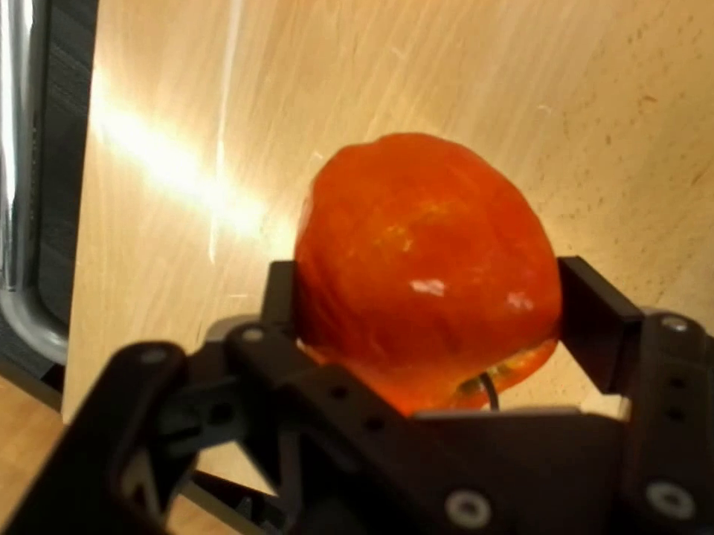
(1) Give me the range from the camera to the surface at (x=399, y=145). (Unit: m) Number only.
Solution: 0.159
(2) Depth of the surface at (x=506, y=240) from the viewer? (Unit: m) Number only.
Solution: 0.140
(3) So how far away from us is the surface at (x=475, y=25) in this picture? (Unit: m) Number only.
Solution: 0.220
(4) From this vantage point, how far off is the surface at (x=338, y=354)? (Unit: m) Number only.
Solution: 0.139
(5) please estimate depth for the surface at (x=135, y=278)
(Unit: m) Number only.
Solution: 0.299
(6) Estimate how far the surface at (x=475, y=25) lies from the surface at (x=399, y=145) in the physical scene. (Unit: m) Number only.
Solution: 0.093
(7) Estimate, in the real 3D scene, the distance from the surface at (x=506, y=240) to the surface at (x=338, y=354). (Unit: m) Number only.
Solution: 0.052
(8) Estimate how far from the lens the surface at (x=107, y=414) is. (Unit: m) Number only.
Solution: 0.091
